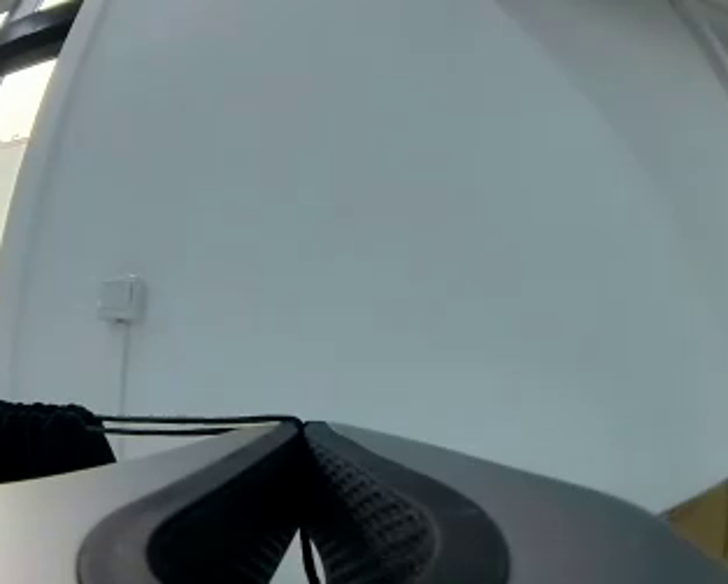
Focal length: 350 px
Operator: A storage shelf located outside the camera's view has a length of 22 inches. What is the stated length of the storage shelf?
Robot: The stated length of the storage shelf is 22 inches.
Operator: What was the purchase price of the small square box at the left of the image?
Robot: The price of the box cannot be determined from the photograph.
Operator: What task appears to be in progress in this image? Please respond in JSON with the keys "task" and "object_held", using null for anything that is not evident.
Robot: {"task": null, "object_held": null}
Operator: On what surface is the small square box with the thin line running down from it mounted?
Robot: On the pale wall
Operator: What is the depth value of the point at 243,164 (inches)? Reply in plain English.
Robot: The point at 243,164 appears at a camera distance of 26.8in.
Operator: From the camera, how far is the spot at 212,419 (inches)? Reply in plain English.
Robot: In camera coordinates, the spot at 212,419 has a depth of 23.1in.
